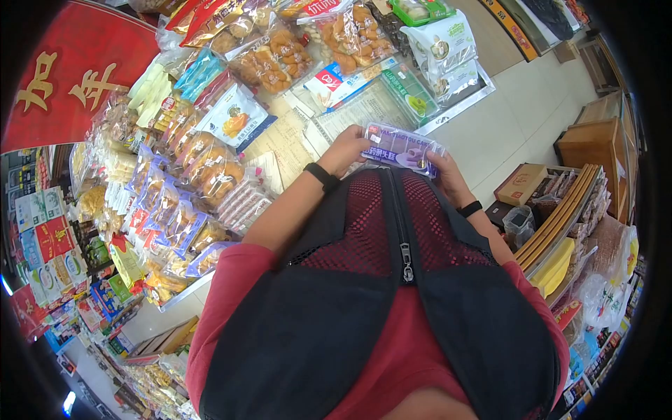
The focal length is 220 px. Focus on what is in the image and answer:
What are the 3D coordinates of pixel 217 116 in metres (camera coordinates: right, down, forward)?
(-0.262, -0.223, 0.452)

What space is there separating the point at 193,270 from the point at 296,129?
505 mm

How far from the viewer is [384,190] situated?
0.278m

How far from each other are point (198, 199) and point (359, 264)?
0.537m

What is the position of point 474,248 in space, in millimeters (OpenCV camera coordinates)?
(172, 48, 198)

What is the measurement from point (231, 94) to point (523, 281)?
688 mm

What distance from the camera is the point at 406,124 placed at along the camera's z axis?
0.512 m

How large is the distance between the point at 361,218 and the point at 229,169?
1.440ft

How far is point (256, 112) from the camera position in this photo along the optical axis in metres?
0.505

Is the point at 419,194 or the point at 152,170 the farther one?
the point at 152,170

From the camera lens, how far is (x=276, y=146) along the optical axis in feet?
1.875

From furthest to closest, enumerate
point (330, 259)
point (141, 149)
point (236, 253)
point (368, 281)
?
point (141, 149), point (236, 253), point (330, 259), point (368, 281)

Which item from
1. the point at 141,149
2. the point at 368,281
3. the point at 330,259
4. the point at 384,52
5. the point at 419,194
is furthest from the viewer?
the point at 141,149

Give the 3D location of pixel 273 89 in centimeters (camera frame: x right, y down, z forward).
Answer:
(-13.4, -31.1, 50.4)

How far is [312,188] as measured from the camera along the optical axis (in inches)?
14.77

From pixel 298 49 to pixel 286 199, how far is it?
1.274 feet

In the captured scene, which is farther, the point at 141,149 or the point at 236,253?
the point at 141,149

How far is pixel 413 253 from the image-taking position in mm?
193

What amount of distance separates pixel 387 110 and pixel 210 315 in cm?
57.3

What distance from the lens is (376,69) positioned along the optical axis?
445 millimetres

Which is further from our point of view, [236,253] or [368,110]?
[368,110]

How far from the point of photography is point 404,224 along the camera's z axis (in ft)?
0.734

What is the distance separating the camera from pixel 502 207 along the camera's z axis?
1072 mm
